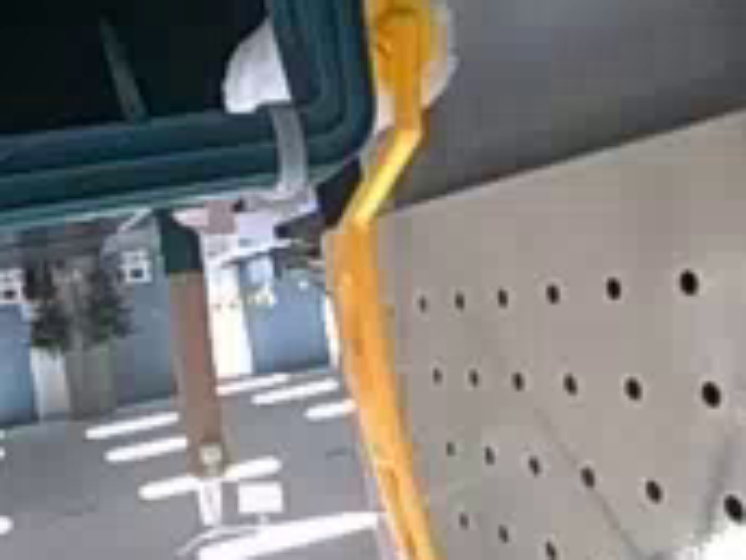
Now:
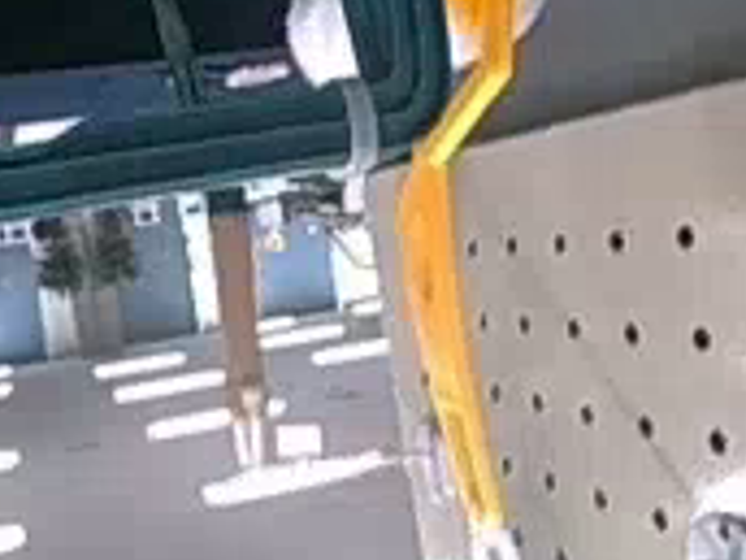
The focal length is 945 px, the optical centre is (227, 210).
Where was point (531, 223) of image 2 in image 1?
[476, 279]
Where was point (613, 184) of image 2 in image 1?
[546, 239]
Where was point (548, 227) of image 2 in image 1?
[491, 283]
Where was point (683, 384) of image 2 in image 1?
[619, 434]
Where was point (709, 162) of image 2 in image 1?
[631, 216]
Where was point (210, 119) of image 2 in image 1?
moved
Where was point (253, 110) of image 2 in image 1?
moved
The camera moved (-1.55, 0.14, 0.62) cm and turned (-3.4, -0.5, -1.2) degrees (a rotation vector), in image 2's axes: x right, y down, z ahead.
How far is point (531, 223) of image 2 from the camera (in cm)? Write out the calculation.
Match in image 1: (476, 279)
Lens distortion: small
With the camera's turn undone = (476, 279) rotated by (3.4, 0.5, 1.2) degrees = (483, 228)
Shift in x = 483 − 531 = -48 px
Pixels from centre = 483 − 227 = 256 px
Depth = (focal length × move right − pixels from centre × move ahead) ÷ shift = (945 × (-1.55) − 256 × 0.62) ÷ (-48) = (-1464.75 − 158.72) ÷ (-48) = -1623.47 ÷ (-48) = 33.8 cm
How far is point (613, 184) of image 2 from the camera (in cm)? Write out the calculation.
Match in image 1: (546, 239)
Lens distortion: small
With the camera's turn undone = (546, 239) rotated by (3.4, 0.5, 1.2) degrees = (555, 190)
Shift in x = 555 − 613 = -58 px
Pixels from centre = 555 − 227 = 328 px
Depth = (focal length × move right − pixels from centre × move ahead) ÷ shift = (945 × (-1.55) − 328 × 0.62) ÷ (-58) = (-1464.75 − 203.36) ÷ (-58) = -1668.11 ÷ (-58) = 28.8 cm
